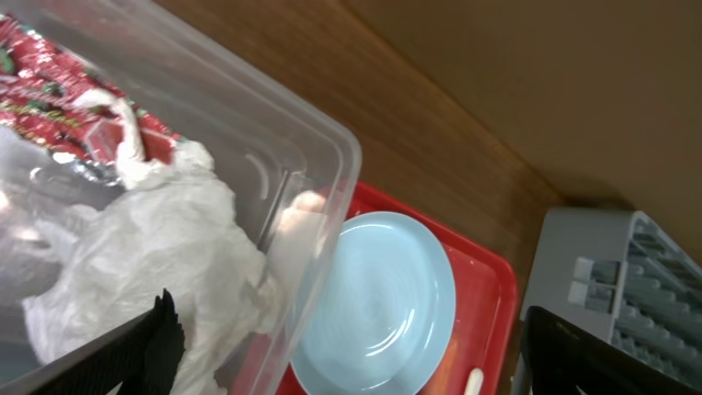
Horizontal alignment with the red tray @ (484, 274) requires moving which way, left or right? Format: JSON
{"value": "right"}
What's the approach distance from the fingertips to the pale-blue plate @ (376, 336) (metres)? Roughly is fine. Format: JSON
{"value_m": 0.18}
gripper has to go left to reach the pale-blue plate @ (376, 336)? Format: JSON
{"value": false}
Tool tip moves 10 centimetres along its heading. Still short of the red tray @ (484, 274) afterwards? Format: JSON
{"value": true}
